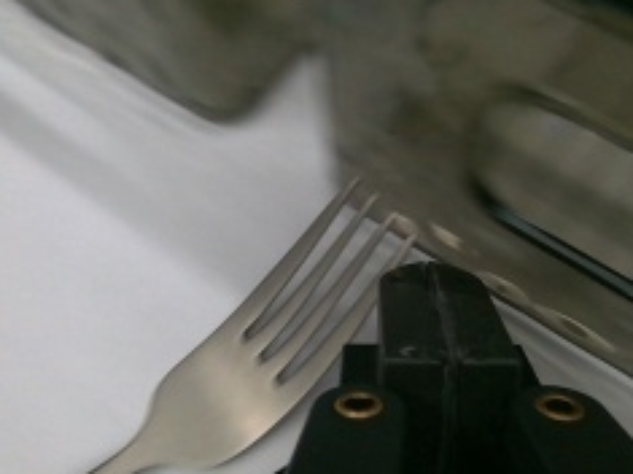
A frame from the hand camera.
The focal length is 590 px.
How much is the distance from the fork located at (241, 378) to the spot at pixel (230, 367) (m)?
Looks like 0.007 meters.

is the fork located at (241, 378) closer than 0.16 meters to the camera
yep

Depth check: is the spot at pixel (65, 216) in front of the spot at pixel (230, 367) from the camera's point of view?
nope

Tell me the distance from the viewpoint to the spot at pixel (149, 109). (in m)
0.151 meters from the camera.

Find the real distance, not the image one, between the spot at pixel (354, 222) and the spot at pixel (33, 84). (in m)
It comes to 0.092 meters.

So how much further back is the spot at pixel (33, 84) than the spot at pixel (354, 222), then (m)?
That's about 0.025 meters.

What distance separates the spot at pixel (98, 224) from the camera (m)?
I'd estimate 0.139 meters.

